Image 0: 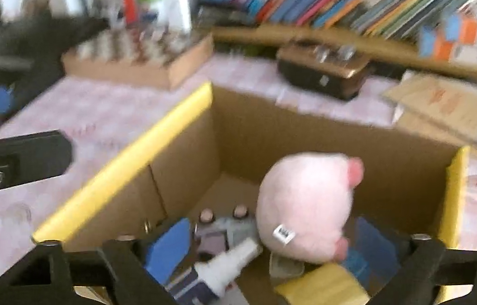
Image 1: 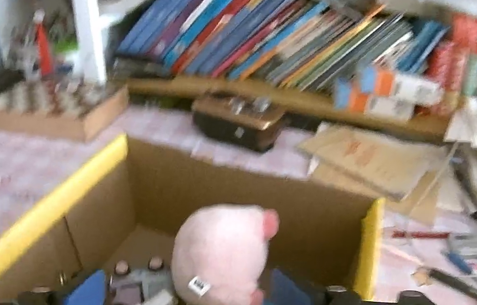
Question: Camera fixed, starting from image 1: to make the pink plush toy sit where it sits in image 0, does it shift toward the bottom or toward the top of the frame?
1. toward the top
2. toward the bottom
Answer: 1

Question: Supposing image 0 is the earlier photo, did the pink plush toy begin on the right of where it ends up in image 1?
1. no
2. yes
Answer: 2

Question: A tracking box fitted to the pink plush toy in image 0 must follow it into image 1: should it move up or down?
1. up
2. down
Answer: 2

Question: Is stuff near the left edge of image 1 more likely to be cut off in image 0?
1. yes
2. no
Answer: 2

